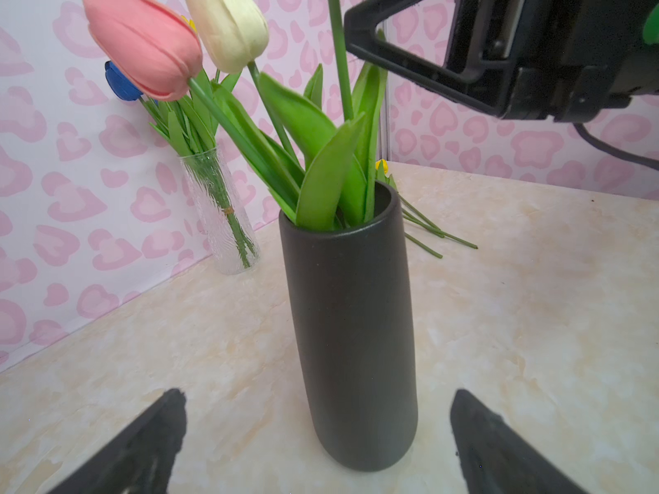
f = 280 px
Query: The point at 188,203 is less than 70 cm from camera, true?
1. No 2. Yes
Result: 2.
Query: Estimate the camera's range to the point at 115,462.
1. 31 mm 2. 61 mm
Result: 2.
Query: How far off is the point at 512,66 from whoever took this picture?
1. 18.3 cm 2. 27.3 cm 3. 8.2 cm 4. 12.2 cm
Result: 4.
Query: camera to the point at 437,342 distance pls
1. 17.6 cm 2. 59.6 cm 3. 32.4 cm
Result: 3.
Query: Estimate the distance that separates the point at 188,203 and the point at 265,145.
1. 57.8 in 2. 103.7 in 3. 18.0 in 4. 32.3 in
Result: 3.
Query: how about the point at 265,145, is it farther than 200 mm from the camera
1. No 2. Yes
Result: 1.
